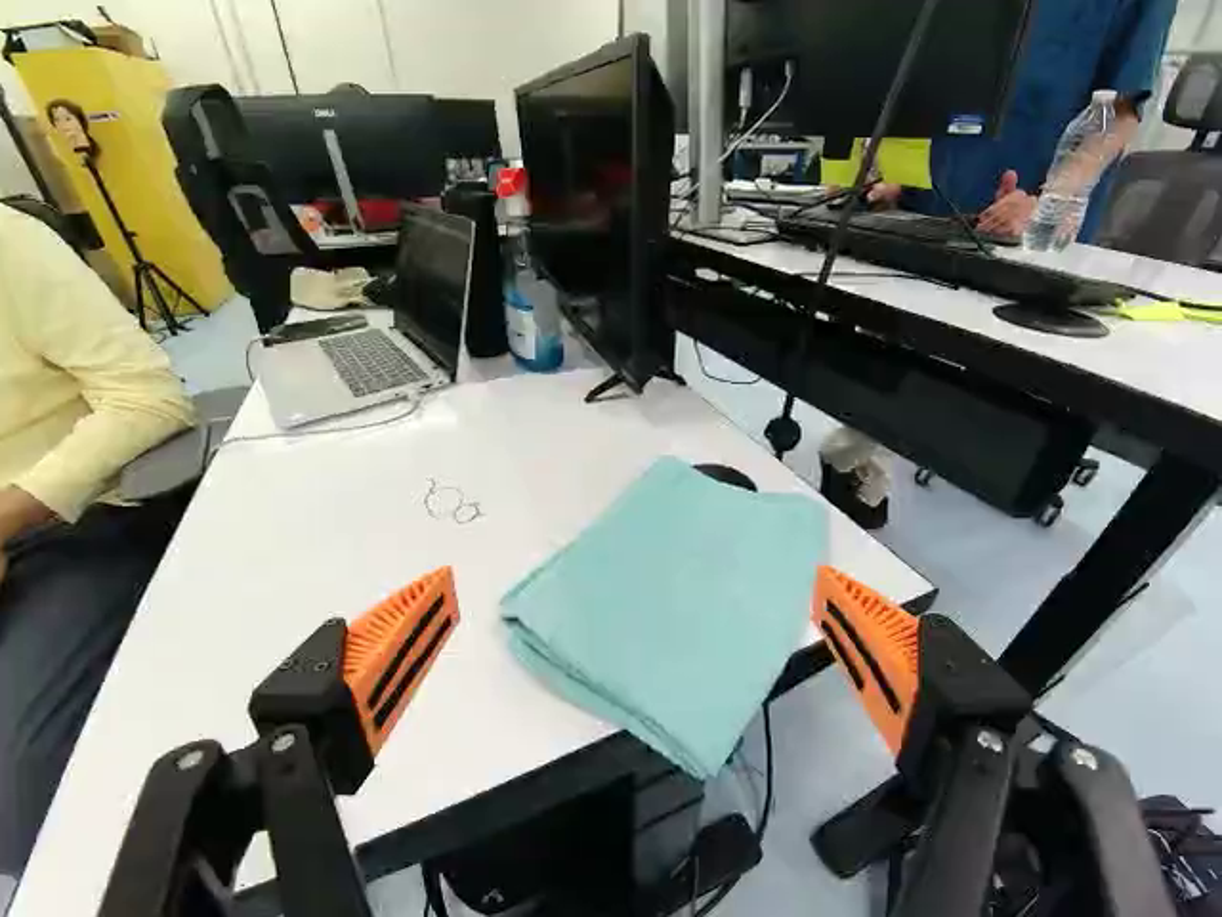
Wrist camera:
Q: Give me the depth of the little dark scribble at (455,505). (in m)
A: Roughly 0.451 meters
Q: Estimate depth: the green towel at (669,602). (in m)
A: Roughly 0.343 meters
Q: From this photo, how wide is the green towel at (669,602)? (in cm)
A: Roughly 18.6 centimeters
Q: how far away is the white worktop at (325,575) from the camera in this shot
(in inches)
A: Roughly 14.8 inches
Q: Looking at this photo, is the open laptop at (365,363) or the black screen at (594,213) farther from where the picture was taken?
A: The open laptop
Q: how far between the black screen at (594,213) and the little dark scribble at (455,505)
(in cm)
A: Roughly 38.2 centimeters
